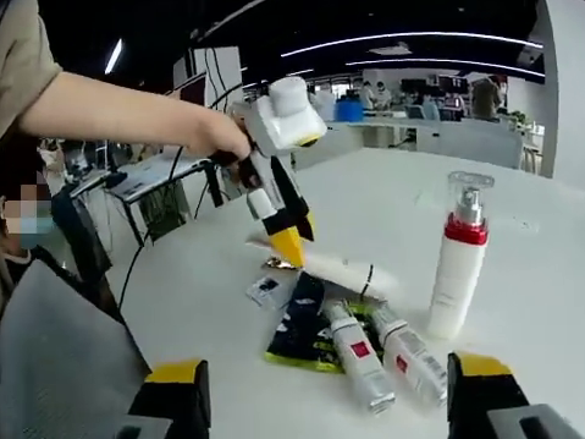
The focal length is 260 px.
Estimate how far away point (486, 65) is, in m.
3.679
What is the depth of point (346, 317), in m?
0.246
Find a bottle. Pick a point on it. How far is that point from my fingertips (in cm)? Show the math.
Where the fingertips would meet: pixel (349, 351), depth ≈ 12.8 cm
Bottle: pixel (363, 368), depth ≈ 19.3 cm
Ahead = object depth - fingertip depth = 19.3 - 12.8 = 6.5 cm
Right of the fingertips ≈ 1.8 cm
Down from the fingertips ≈ 4.5 cm
Straight-line distance = √(ahead² + right² + down²) = √(6.5² + 1.8² + 4.5²) = 8.1 cm
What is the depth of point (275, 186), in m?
0.255
